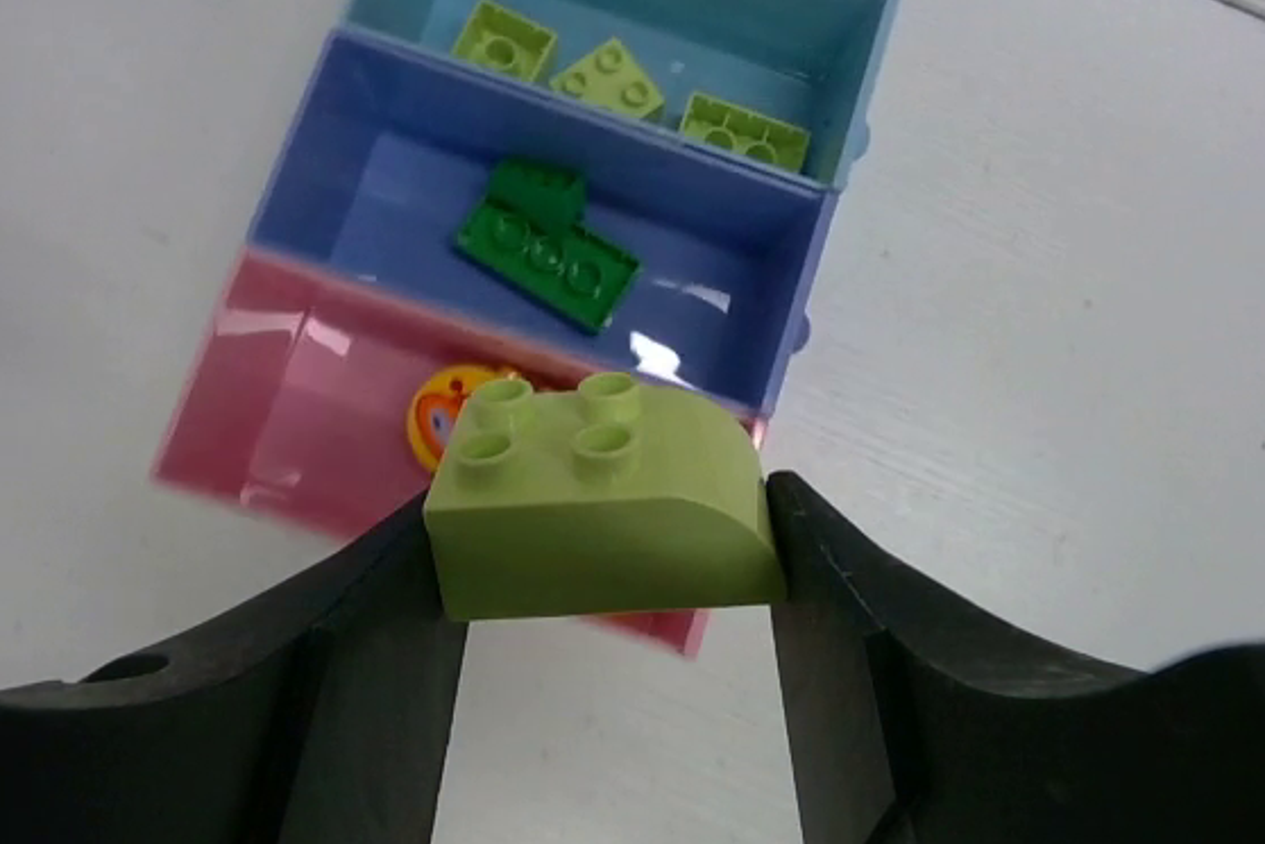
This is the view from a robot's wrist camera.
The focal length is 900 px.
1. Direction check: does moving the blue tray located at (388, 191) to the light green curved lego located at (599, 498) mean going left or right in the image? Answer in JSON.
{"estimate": "right"}
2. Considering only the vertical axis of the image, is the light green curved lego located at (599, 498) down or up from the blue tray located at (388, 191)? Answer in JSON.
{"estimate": "down"}
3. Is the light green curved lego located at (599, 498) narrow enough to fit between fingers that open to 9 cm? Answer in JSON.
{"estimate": true}
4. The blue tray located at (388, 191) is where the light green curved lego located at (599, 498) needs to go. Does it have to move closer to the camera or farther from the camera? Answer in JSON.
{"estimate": "farther"}
